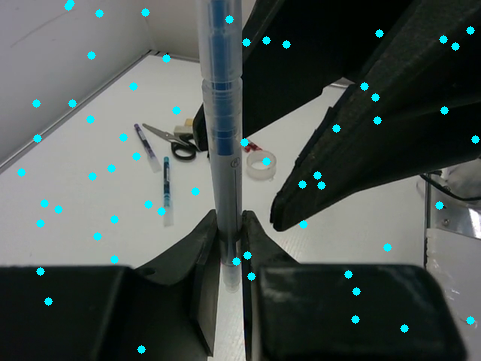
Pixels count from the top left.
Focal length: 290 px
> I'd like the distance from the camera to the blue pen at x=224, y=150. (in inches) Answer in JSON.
{"value_in": 3.3}
